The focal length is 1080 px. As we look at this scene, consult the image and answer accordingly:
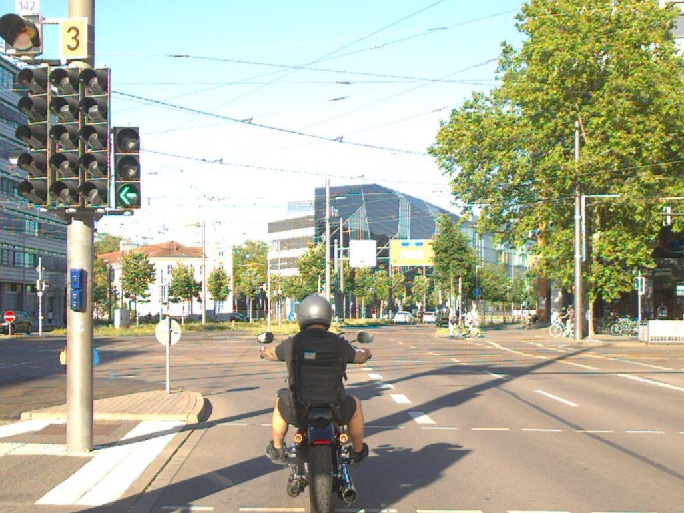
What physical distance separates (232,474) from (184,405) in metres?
5.61

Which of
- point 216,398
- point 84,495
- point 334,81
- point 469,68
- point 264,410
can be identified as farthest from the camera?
point 334,81

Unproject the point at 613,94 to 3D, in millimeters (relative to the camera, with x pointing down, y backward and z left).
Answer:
(-9230, -65079, -16234)

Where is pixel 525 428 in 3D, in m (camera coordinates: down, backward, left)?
(2.15, -14.12, -2.42)

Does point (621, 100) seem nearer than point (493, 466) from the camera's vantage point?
No

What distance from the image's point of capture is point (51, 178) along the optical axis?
419 inches

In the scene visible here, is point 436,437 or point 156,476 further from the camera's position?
point 436,437

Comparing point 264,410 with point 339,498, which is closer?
point 339,498

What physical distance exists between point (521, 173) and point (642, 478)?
1974 inches

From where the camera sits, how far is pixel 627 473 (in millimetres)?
10186

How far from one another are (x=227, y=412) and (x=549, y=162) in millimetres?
46359

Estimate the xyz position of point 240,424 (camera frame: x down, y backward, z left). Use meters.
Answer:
(2.10, -14.06, 1.33)

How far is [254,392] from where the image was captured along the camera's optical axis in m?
18.9

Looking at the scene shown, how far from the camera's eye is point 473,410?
16.5 m

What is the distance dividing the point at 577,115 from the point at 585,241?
682 centimetres

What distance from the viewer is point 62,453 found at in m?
10.8

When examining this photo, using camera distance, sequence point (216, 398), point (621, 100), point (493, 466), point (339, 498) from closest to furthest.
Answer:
point (339, 498)
point (493, 466)
point (216, 398)
point (621, 100)

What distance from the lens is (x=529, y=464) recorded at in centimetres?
1078

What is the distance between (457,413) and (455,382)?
6014 millimetres

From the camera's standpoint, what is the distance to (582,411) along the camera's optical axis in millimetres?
16515

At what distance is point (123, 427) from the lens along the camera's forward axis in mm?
13249

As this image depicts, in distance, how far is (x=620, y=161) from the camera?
196 feet

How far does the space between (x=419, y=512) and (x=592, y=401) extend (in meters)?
10.8
